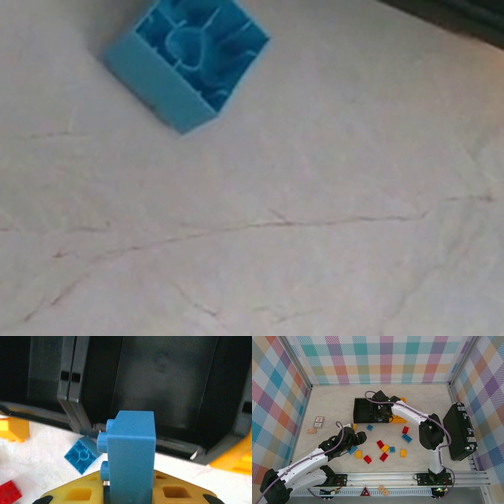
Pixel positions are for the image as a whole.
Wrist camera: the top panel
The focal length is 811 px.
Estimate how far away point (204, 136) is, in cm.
23.7
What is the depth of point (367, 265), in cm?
26.2
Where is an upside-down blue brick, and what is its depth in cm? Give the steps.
Position in the image: (190, 42)
Endpoints: (143, 101), (235, 1)
Size in the image = √((235 − 143)² + (101 − 1)²) = 136 px
True size ≈ 3.7 cm
Depth = focal length × true size ÷ size in the image = 811 × 3.7 ÷ 136 = 22.1 cm
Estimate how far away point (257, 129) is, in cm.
24.8
